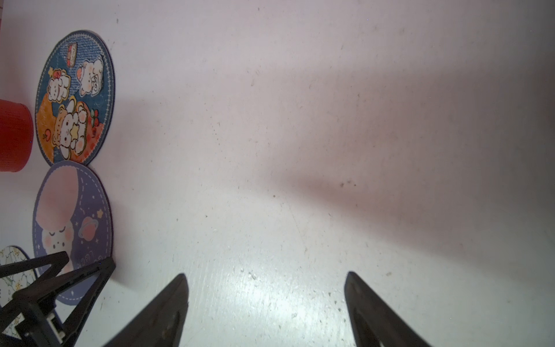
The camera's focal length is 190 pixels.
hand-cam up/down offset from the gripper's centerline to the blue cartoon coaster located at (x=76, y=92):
2.4 in up
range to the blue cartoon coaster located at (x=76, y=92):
10.6 in
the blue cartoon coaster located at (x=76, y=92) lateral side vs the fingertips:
left
